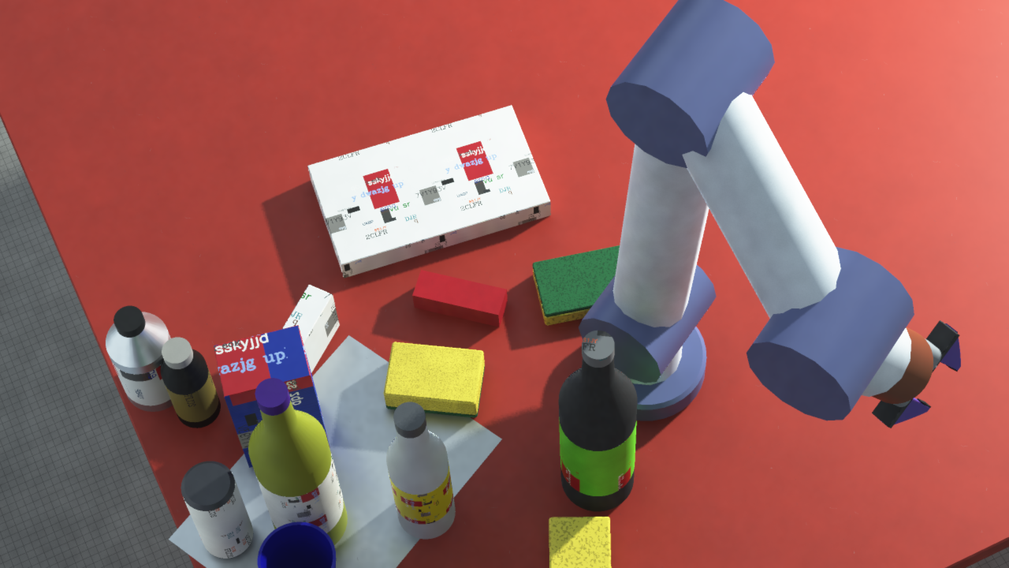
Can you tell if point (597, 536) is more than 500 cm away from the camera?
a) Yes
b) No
b
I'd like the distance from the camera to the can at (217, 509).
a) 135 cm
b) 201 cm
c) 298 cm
b
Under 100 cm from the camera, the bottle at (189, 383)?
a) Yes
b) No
b
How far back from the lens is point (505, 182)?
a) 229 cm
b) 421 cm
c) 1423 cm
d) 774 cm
a
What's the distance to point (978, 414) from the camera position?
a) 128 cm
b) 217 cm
b
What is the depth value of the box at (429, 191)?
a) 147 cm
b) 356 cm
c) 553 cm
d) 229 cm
d
